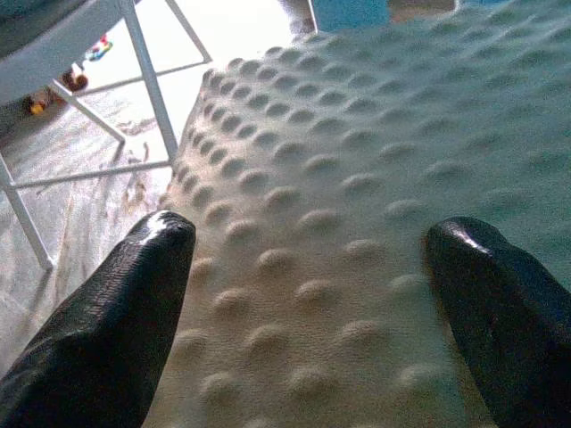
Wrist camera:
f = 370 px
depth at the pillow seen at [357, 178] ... 12.8 centimeters
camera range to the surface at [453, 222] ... 9.0 centimeters
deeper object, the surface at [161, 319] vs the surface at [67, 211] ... The surface at [67, 211]
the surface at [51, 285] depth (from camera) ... 73.8 centimeters
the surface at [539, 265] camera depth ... 6.9 centimeters
